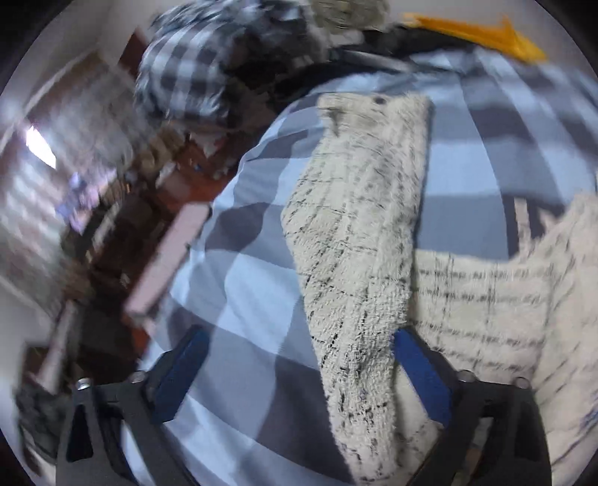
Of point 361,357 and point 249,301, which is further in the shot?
point 249,301

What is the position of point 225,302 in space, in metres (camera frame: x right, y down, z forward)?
(-0.069, 0.038, 0.196)

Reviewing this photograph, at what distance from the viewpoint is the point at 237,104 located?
0.81m

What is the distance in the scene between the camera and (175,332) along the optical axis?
213 millimetres

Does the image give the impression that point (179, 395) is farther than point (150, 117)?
No

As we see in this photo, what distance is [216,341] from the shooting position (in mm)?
180

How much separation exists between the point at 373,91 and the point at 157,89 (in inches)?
38.51

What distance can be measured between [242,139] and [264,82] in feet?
2.49

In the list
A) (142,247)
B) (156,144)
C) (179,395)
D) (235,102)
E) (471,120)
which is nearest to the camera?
(179,395)

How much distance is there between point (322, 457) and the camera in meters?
0.10

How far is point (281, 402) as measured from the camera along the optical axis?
132mm

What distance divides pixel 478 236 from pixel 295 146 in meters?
0.24

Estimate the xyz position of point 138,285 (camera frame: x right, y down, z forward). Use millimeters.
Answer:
(-1132, 181, 1299)

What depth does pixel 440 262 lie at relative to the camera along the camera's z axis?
0.427ft

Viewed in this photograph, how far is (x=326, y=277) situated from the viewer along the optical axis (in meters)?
0.14

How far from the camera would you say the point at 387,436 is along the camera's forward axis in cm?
7.9

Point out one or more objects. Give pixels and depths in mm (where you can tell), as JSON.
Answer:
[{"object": "blue checked sheet", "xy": [239, 299], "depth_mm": 189}, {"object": "crumpled checked garment", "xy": [186, 70]}]

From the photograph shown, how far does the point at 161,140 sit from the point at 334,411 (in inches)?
116.88
